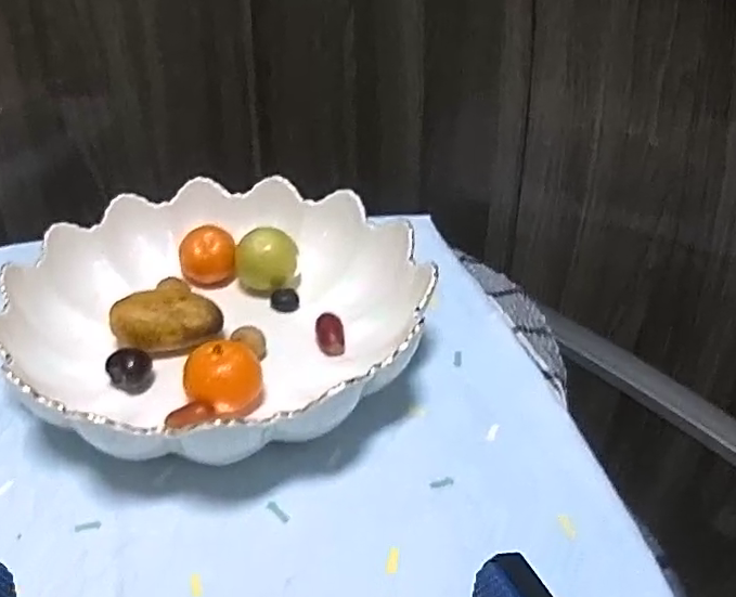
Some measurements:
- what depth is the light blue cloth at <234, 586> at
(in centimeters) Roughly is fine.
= 29
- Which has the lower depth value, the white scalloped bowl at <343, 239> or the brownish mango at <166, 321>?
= brownish mango
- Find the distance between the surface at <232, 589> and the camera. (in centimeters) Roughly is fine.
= 29
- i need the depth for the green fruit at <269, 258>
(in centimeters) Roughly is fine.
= 48
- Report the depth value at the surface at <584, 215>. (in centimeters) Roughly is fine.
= 53
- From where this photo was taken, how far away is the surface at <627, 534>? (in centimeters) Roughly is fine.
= 32
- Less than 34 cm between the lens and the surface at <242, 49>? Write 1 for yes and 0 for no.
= 0
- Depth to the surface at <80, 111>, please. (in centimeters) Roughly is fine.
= 65
